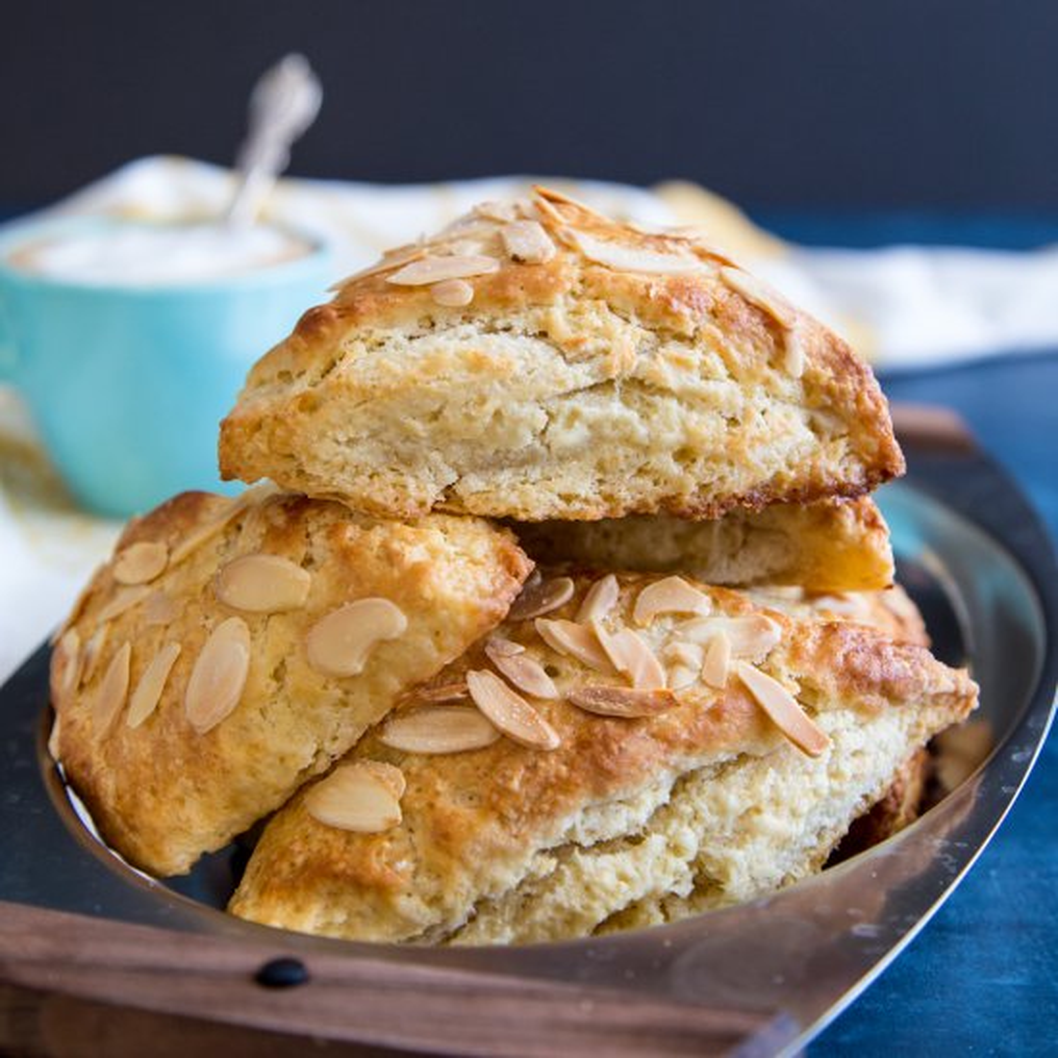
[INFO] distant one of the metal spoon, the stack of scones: the metal spoon
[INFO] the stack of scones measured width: 12.8 cm
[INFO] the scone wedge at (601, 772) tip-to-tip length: 10.5 cm
